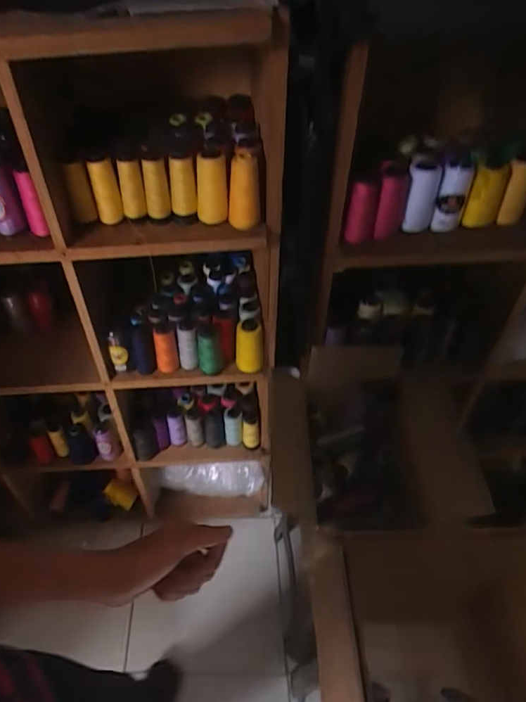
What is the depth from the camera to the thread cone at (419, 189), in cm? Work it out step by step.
Edge pixels: (427, 156), (417, 233)
True span across the line of sight: about 12.5 cm
Span in the image = sqrt((427 - 417)^2 + (233 - 156)^2) = 78 px
Focal length: about 480 px
Distance = focal length * true span / span in the image = 480 * 12.5 / 78 = 76.9 cm
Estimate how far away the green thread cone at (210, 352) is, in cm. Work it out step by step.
Edge pixels: (204, 322), (211, 375)
True span across the line of sight: about 10.7 cm
Span in the image = sqrt((211 - 204)^2 + (375 - 322)^2) = 53 px
Distance = focal length * true span / span in the image = 480 * 10.7 / 53 = 96.9 cm
